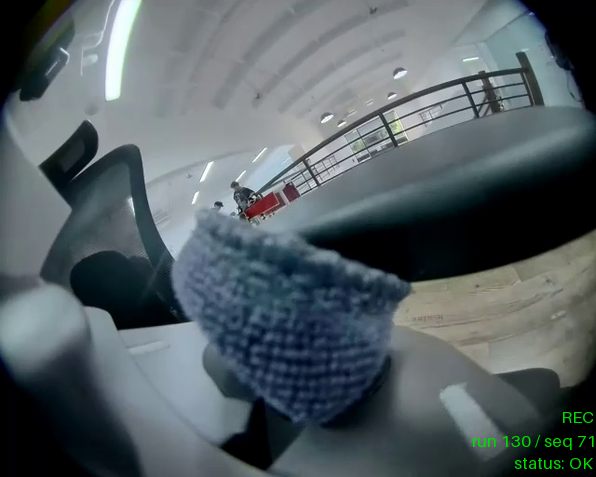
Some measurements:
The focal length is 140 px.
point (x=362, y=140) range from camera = 1.93 m
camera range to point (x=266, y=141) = 3.35 m
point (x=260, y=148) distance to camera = 3.29 m
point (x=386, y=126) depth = 1.56 m
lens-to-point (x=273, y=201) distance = 2.26 m
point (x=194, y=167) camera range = 2.17 m
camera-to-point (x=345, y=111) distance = 3.32 m
